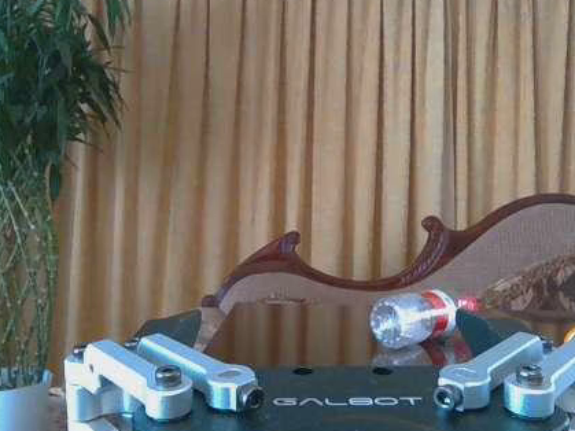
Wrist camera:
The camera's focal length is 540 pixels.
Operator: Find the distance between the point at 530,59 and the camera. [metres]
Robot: 2.657 metres or so.
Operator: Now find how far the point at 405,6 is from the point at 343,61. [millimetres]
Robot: Best guess: 415 millimetres.
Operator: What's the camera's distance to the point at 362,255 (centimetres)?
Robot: The depth is 264.0 centimetres.
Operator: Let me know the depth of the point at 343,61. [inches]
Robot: 103.9 inches.
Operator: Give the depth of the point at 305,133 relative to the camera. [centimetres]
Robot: 264.5 centimetres from the camera.
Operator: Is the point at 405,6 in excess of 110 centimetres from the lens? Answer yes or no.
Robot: yes
